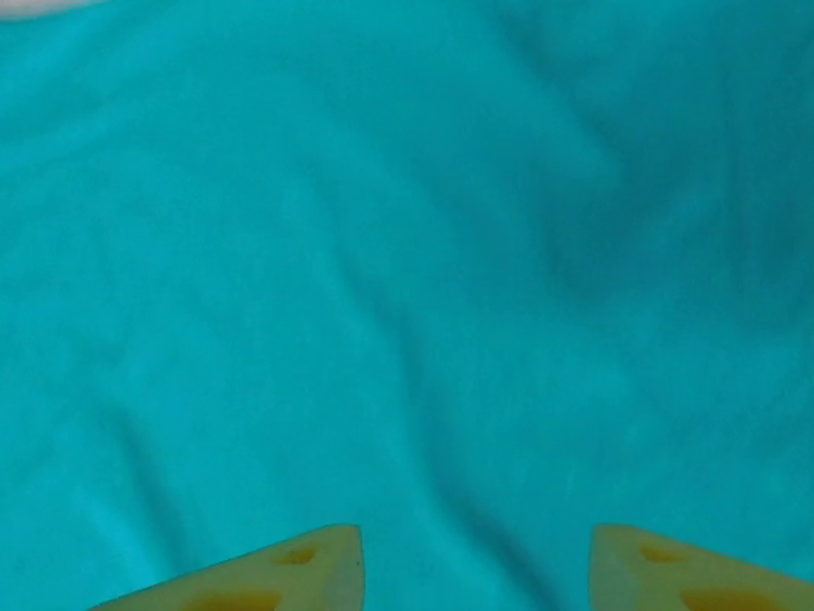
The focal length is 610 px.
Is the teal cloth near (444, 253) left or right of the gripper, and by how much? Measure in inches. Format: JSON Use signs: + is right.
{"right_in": -0.4}
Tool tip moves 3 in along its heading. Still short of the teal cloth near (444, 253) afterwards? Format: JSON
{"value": true}
